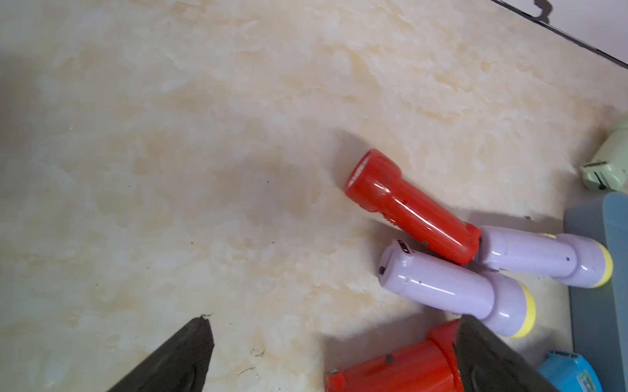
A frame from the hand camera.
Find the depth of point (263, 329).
About 198 mm.
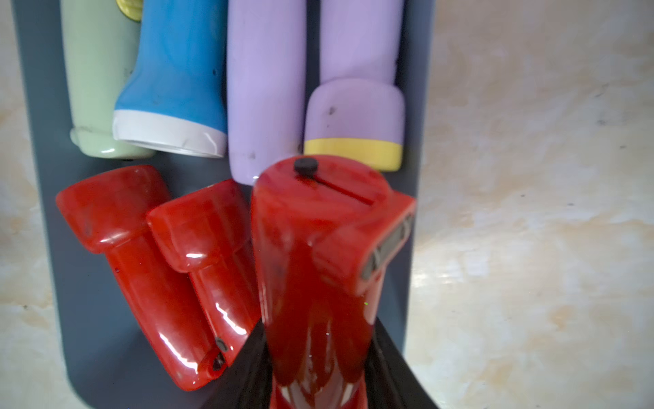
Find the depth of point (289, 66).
About 104 mm.
